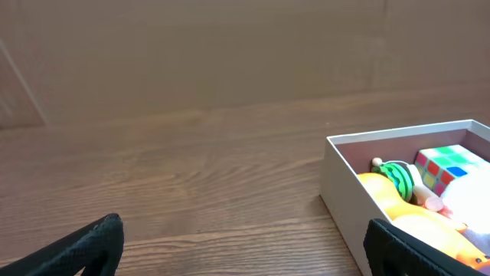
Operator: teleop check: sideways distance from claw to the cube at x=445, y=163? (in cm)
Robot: 23.8 centimetres right.
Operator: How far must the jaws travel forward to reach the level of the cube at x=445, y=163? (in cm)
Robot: 18.1 centimetres.
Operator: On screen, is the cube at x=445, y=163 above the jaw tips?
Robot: Yes.
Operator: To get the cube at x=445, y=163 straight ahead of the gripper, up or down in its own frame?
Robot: Down.
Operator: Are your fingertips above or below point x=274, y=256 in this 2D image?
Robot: Above.
